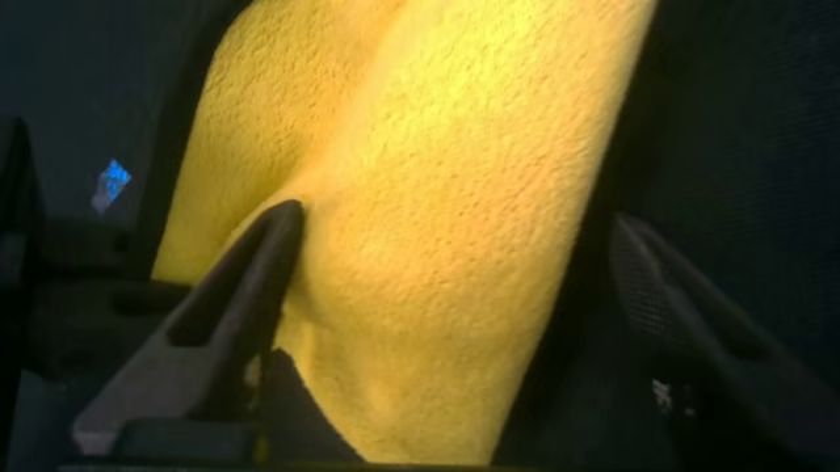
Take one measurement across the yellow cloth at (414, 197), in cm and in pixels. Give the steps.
True span ≈ 11.4 cm
Edges: (194, 123), (569, 250)
Apparent span = √((569 − 194)² + (250 − 123)²) = 396 px
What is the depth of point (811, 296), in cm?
10.8
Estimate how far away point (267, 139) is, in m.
0.129
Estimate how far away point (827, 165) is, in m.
0.108
